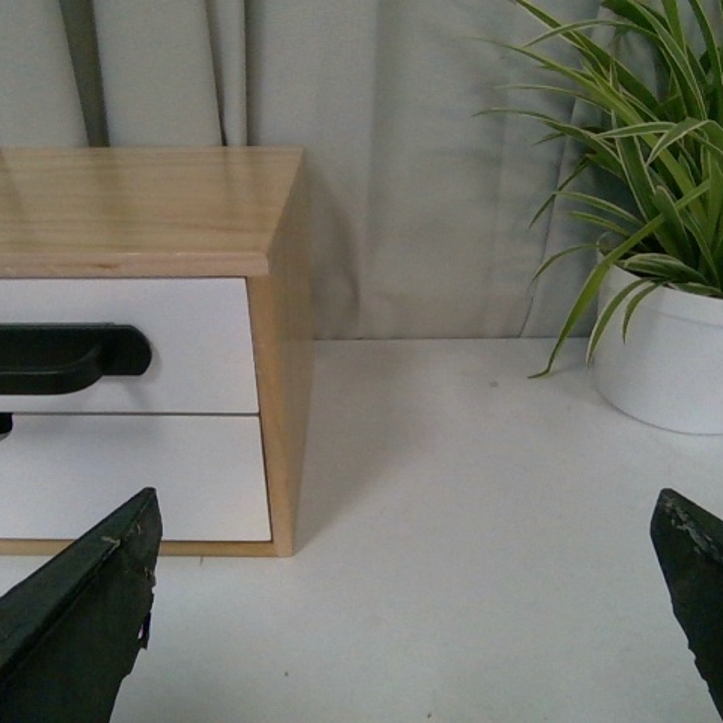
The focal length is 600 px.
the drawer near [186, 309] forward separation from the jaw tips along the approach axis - 19.8 cm
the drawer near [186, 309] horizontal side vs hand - left
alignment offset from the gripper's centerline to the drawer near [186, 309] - left 8.8 cm; down 5.5 cm
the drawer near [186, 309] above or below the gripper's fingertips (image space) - above
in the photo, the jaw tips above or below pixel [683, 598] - above
